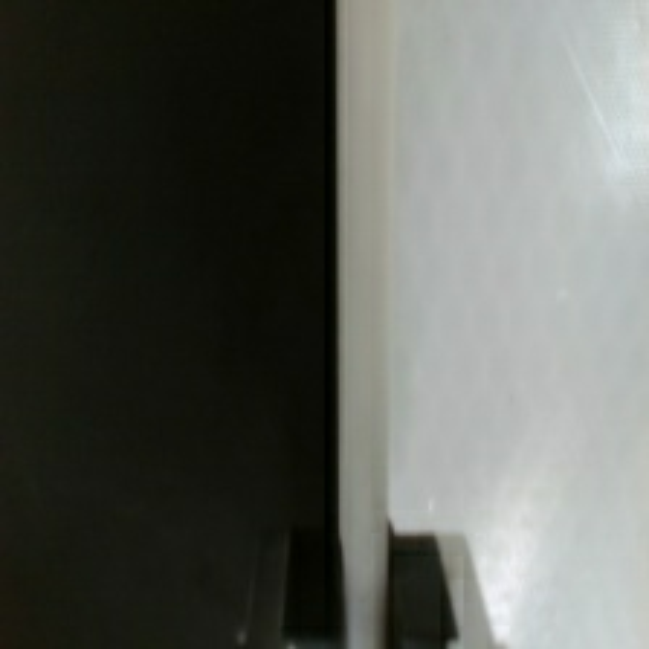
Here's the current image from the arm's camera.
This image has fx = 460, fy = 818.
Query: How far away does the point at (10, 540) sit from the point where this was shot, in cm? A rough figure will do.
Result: 11 cm.
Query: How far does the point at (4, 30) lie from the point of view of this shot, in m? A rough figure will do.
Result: 0.09 m.
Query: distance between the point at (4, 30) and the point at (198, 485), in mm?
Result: 65 mm.
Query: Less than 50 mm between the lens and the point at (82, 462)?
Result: No.
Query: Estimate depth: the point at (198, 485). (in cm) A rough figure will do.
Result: 11 cm.
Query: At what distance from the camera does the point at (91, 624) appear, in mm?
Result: 114 mm.
